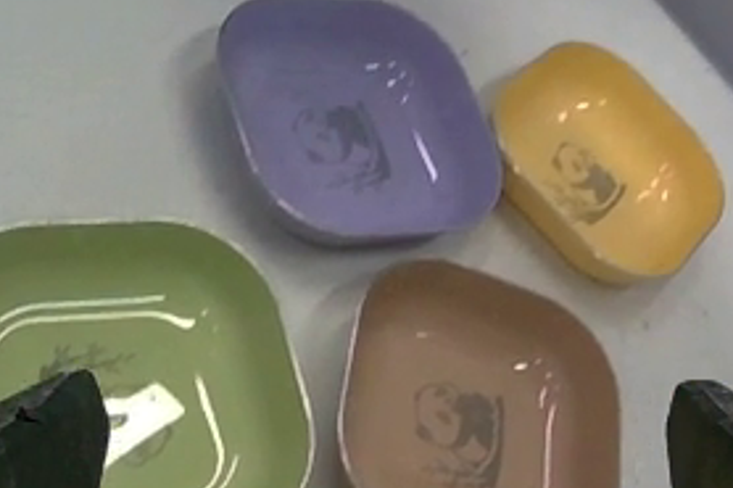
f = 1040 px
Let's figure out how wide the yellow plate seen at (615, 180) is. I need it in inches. 5.7 inches.
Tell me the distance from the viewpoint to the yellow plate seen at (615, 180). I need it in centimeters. 64.0 centimeters.
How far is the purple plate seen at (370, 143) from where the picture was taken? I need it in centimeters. 55.9 centimeters.
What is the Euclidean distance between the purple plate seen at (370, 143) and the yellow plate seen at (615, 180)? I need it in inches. 6.6 inches.
